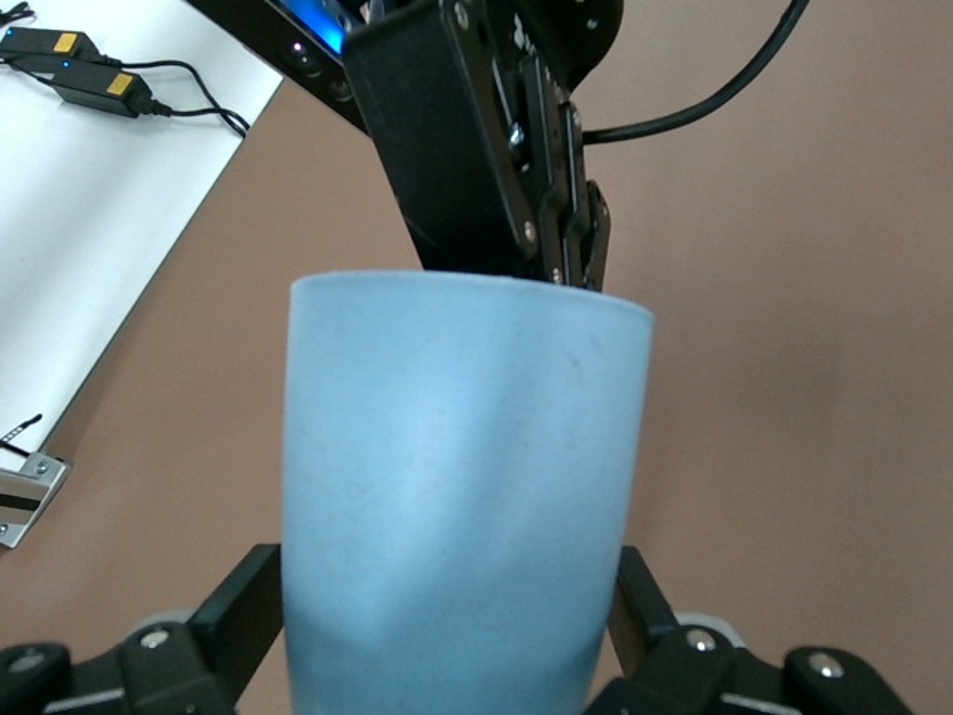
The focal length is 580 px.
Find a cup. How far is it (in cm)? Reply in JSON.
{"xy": [465, 408], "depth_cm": 10.1}
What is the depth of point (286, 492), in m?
0.121
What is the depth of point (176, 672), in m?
0.094
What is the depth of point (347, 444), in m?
0.107
